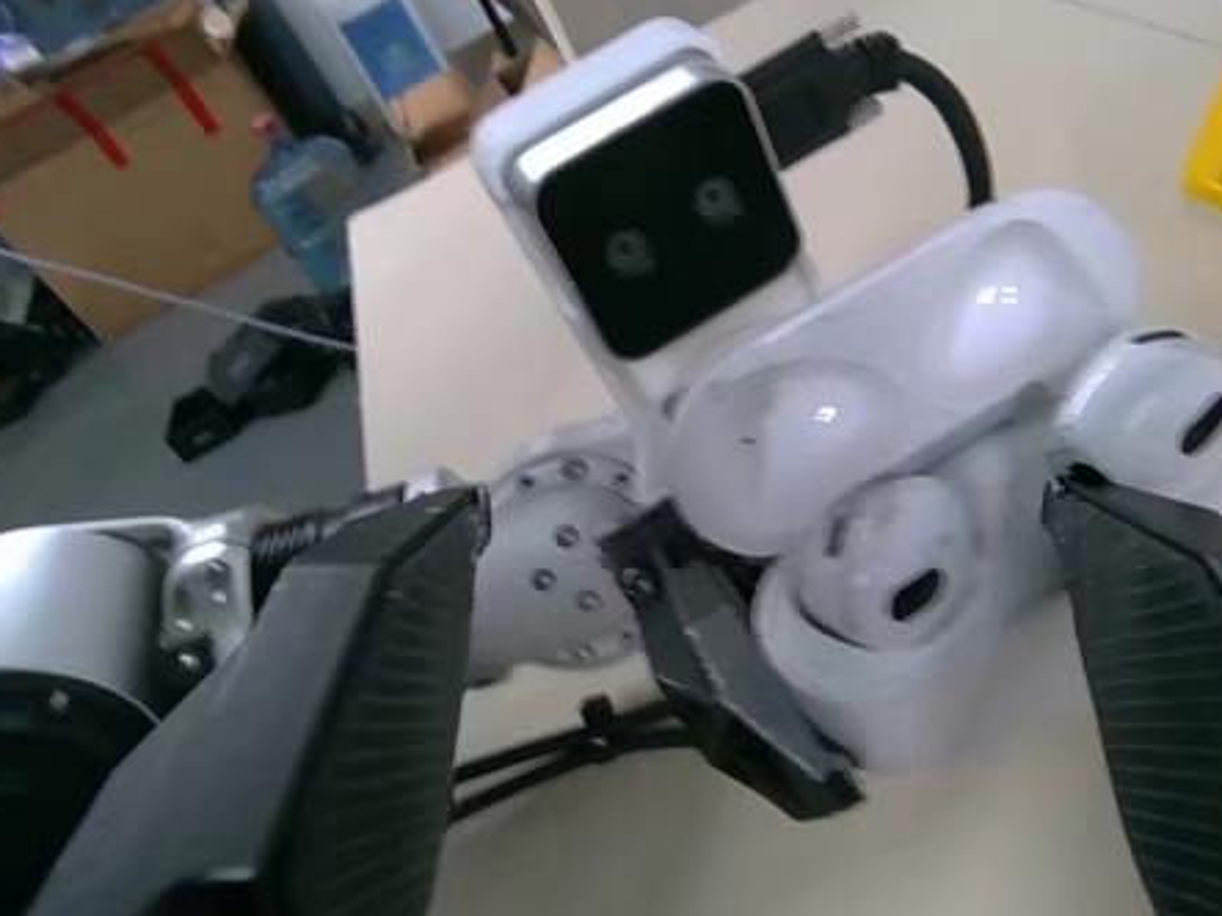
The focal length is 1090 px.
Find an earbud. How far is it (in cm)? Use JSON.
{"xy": [889, 566], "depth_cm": 12.5}
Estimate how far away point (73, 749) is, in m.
0.236
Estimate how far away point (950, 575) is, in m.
0.126
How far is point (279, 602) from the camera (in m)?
0.075
